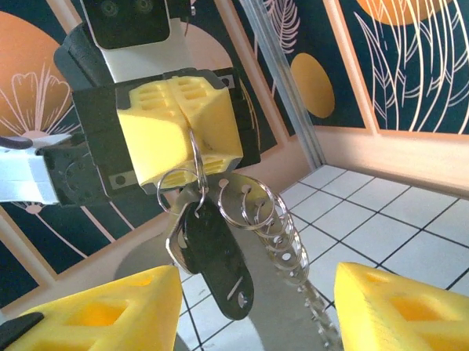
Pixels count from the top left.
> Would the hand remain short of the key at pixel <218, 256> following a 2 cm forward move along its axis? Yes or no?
Yes.
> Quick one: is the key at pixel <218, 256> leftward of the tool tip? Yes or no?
Yes.
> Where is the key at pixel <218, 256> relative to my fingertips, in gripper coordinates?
1.7 cm to the left; 2.9 cm down; 4.2 cm forward.
